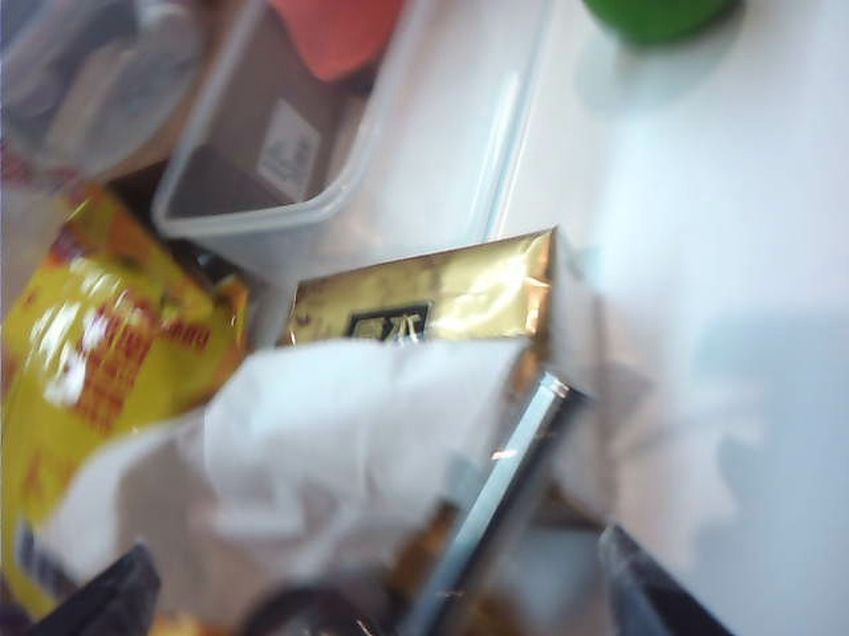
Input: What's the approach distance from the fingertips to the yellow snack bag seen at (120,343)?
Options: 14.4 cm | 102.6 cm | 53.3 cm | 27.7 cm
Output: 14.4 cm
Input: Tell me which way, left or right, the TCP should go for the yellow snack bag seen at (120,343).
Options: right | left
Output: left
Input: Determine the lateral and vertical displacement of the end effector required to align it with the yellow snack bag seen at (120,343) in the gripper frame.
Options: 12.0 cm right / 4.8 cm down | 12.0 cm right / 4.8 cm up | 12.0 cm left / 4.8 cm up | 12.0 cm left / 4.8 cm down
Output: 12.0 cm left / 4.8 cm down
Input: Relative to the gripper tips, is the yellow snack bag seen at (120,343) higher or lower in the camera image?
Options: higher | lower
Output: higher
